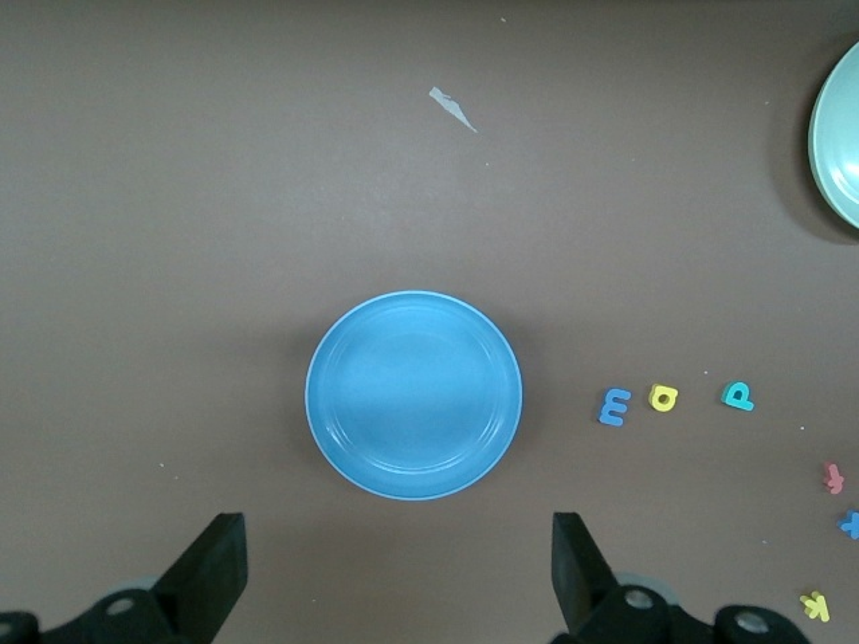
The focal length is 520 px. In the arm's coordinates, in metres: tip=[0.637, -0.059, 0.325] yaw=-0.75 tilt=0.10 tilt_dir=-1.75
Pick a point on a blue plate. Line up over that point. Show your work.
Blue plate: at (412, 395)
Going straight down, the gripper lands at: (404, 336)
Gap right in the image ≈ 0.006 m
Gap up in the image ≈ -0.057 m
Image right, in the arm's axes = (cos(yaw), sin(yaw)) = (cos(-0.75), sin(-0.75)) = (0.732, -0.682)
Image up, in the arm's axes = (-sin(yaw), cos(yaw)) = (0.682, 0.732)
Move = gap right * image right + gap up * image up = 0.006 * (0.732, -0.682) + (-0.057) * (0.682, 0.732) = (-0.034, -0.046) m
New position = tip + move = (0.637, -0.059) + (-0.034, -0.046) = (0.603, -0.105) m
Distance to move = sqrt((-0.034)^2 + (-0.046)^2) = 0.057 m
Lined up before the move (within 0.02 m)? 0.057 >= 0.02, so no
